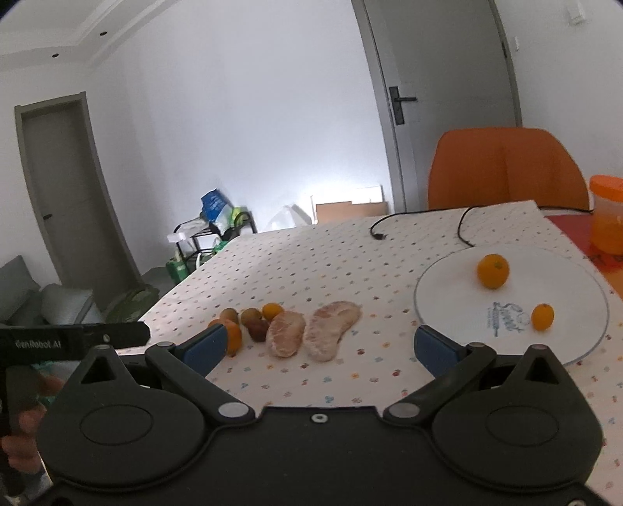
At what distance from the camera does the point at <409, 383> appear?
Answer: 0.219 m.
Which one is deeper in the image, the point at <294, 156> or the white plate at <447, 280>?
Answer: The point at <294, 156>.
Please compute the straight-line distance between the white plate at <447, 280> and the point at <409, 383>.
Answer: 0.132 m.
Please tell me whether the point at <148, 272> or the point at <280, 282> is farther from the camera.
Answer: The point at <148, 272>.
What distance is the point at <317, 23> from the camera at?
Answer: 1.329 m.
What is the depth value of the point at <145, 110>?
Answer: 1.827 m.
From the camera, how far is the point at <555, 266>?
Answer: 0.252 m.
